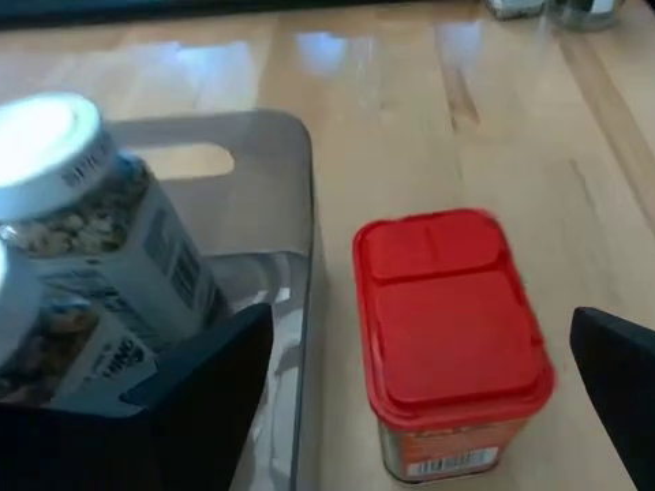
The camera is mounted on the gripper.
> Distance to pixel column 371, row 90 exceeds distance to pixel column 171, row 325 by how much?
14.8 cm
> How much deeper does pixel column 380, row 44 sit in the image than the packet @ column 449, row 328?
25.2 cm
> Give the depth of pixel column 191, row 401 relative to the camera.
7.2 cm
